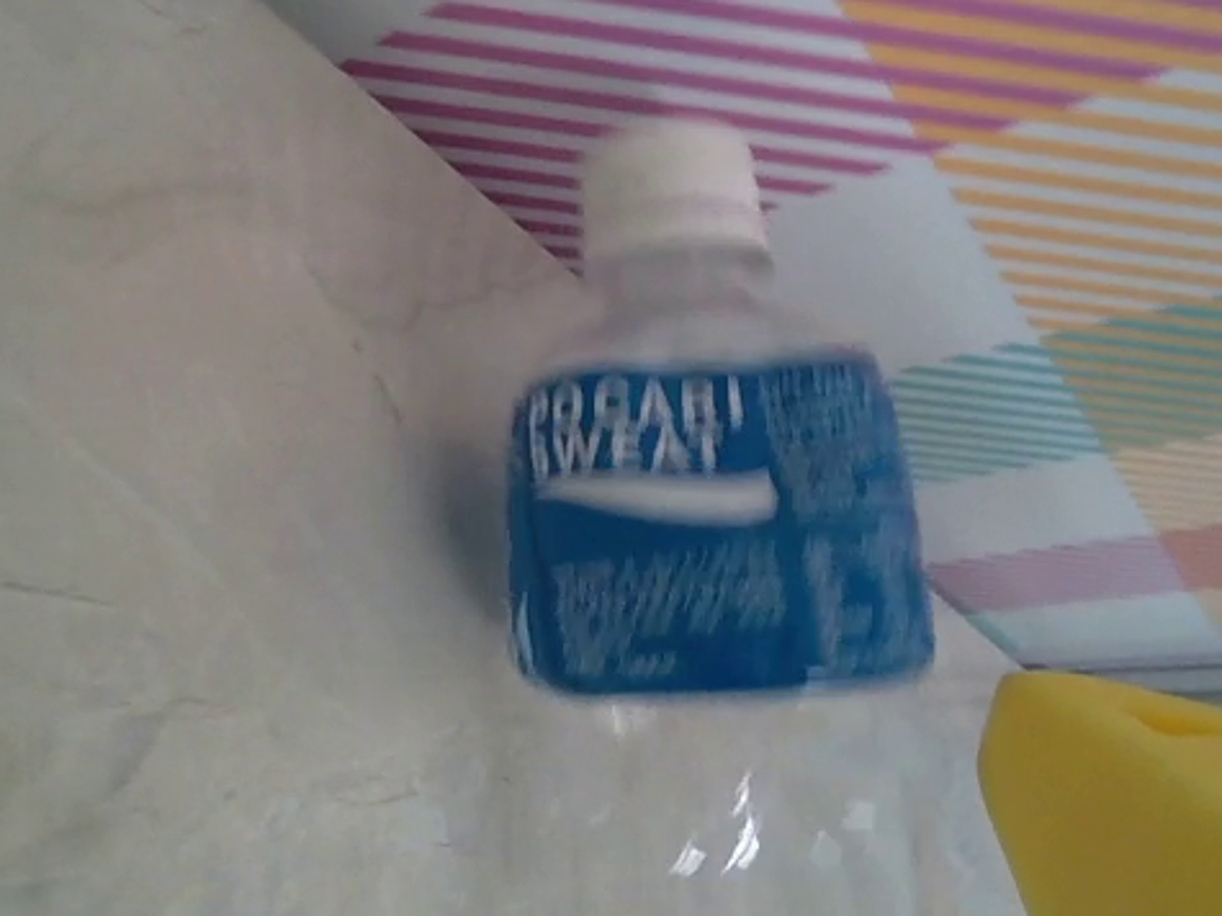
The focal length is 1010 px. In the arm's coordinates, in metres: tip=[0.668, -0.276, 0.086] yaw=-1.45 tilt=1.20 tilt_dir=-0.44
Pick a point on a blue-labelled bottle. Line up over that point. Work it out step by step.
Blue-labelled bottle: pixel (713, 500)
Spot straight below the gripper: (121, 758)
Offset right in the image ≈ 0.048 m
Offset up in the image ≈ 0.032 m
Image right, in the arm's axes = (cos(yaw), sin(yaw)) = (cos(-1.45), sin(-1.45)) = (0.121, -0.993)
Image up, in the arm's axes = (-sin(yaw), cos(yaw)) = (0.993, 0.121)
Move = offset right × image right + offset up × image up = 0.048 × (0.121, -0.993) + 0.032 × (0.993, 0.121) = (0.038, -0.044) m
Target = tip + move = (0.668, -0.276) + (0.038, -0.044) = (0.706, -0.320) m
Length of the move = √(0.038² + (-0.044)²) = 0.058 m
Lined up to begin with (within 0.02 m)? 0.058 ≥ 0.02, so no
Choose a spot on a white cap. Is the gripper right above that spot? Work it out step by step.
White cap: pixel (672, 178)
Spot straight below the gripper: (121, 758)
Offset right in the image ≈ 0.053 m
Offset up in the image ≈ 0.090 m
Image right, in the arm's axes = (cos(yaw), sin(yaw)) = (cos(-1.45), sin(-1.45)) = (0.121, -0.993)
Image up, in the arm's axes = (-sin(yaw), cos(yaw)) = (0.993, 0.121)
Move = offset right × image right + offset up × image up = 0.053 × (0.121, -0.993) + 0.090 × (0.993, 0.121) = (0.096, -0.042) m
Target = tip + move = (0.668, -0.276) + (0.096, -0.042) = (0.764, -0.318) m
Length of the move = √(0.096² + (-0.042)²) = 0.105 m
Lined up (within 0.02 m)? 0.105 ≥ 0.02, so no
